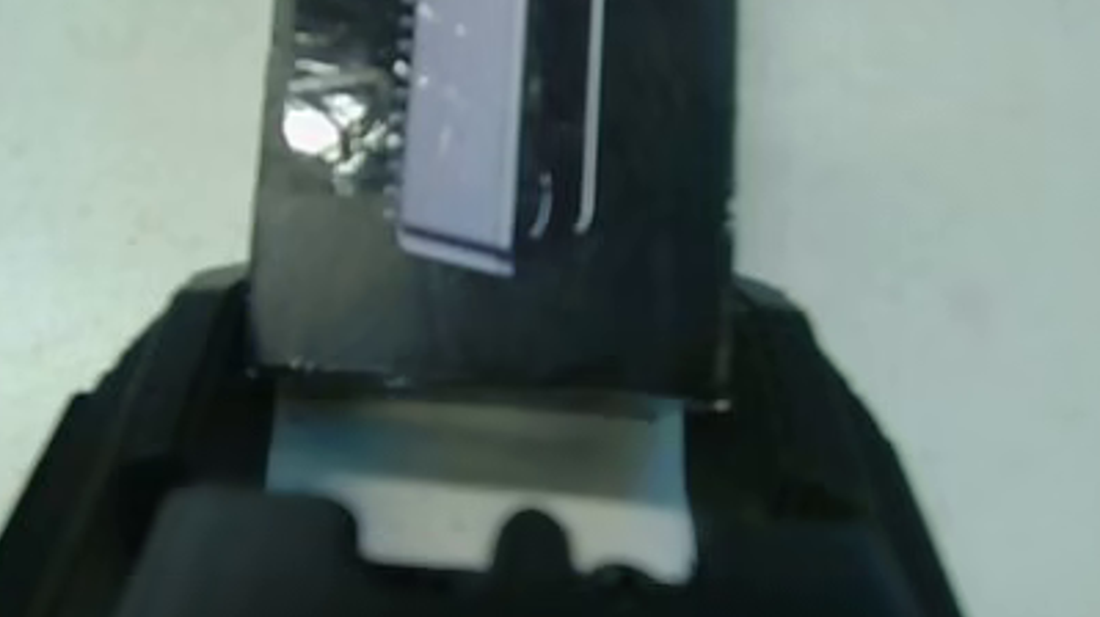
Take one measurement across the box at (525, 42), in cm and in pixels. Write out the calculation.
True span: about 5.7 cm
Edges: (274, 36), (732, 47)
Span in the image = sqrt((732 - 274)^2 + (47 - 36)^2) = 458 px
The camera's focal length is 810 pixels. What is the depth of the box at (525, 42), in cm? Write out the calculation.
Depth = focal length * true span / span in the image = 810 * 5.7 / 458 = 10.1 cm
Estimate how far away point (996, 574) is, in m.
0.132
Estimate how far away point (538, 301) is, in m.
0.094
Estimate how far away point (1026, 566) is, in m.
0.134
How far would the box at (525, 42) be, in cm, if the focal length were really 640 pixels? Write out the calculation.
Depth = focal length * true span / span in the image = 640 * 5.7 / 458 = 8.0 cm
